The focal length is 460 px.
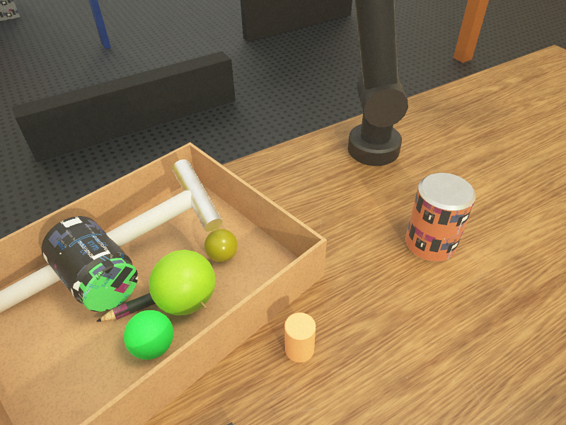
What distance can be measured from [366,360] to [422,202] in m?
0.216

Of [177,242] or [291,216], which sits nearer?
[291,216]

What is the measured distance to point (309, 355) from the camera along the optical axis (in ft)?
1.813

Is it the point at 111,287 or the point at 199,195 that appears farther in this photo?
the point at 199,195

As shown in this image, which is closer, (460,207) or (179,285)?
(179,285)

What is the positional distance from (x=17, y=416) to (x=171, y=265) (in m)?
0.232

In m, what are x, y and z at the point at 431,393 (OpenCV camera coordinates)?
(0.170, 0.206, 0.529)

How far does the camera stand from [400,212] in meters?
0.739

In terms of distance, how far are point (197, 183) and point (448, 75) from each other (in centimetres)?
198.7

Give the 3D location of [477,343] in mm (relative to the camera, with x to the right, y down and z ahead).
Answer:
(241, 162, 572)

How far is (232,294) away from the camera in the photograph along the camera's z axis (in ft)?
2.057

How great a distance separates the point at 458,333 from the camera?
0.583 m

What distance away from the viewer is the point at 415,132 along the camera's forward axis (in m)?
0.895

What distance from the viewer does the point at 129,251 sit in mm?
684

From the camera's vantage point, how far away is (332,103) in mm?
2103

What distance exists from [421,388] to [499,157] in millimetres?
486

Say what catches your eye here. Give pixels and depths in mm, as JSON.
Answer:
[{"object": "ball", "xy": [221, 245], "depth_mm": 635}, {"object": "can", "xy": [439, 216], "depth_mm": 601}, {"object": "marker", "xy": [128, 308], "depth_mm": 596}]

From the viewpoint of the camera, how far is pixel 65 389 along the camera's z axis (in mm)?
534
